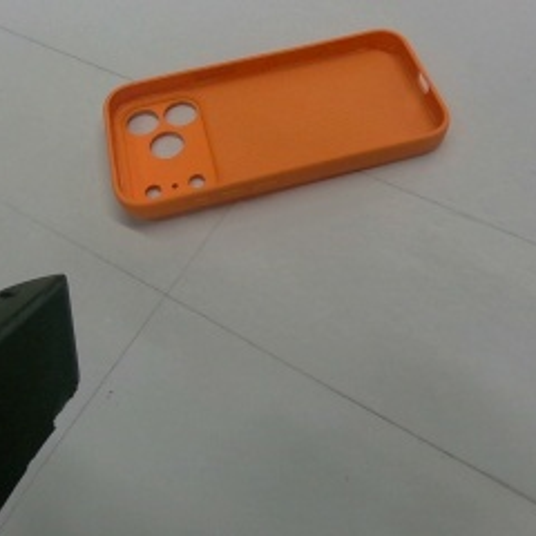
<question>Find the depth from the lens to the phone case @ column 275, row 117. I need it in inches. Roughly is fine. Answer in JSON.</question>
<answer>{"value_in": 9}</answer>
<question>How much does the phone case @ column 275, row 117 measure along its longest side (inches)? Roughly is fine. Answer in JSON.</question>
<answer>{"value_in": 6}</answer>
